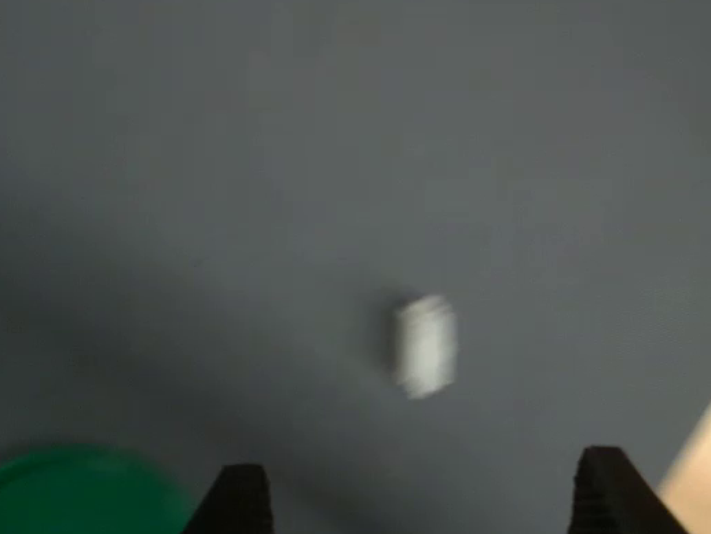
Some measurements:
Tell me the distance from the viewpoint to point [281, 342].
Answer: Close to 275 millimeters.
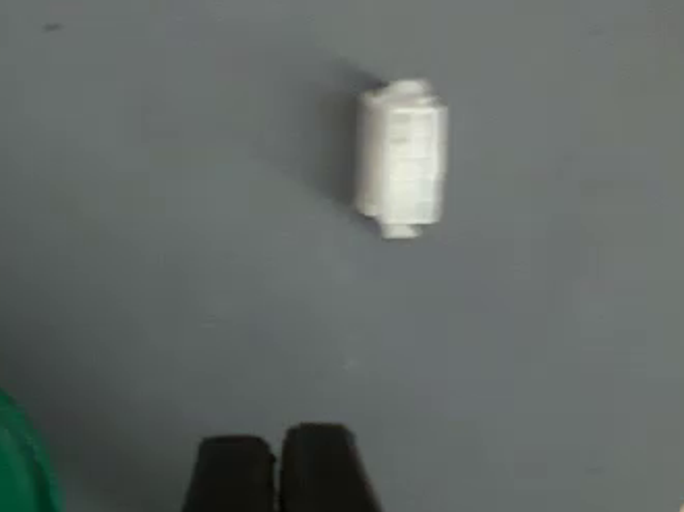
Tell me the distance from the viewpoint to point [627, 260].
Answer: Close to 281 millimeters.
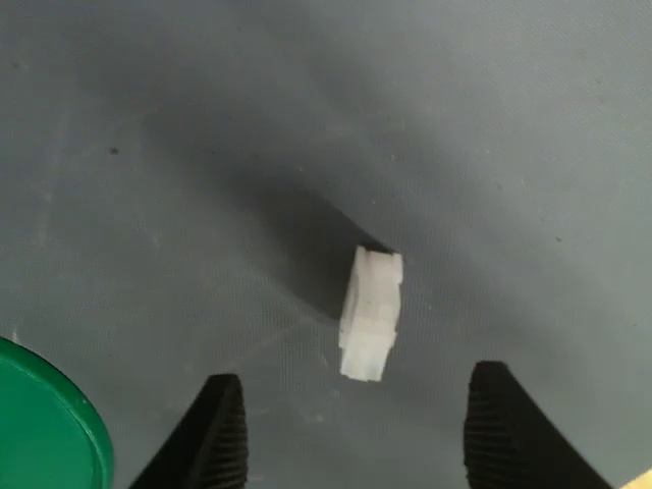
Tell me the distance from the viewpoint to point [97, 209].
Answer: Close to 164 millimeters.
